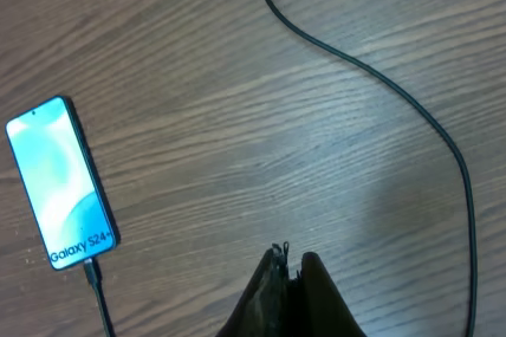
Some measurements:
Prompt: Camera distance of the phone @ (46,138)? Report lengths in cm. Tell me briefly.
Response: From the lens, the phone @ (46,138) is about 37.6 centimeters away.

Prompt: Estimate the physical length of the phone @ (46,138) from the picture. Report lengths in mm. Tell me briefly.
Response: The real-world length of the phone @ (46,138) comes to approximately 157 millimeters.

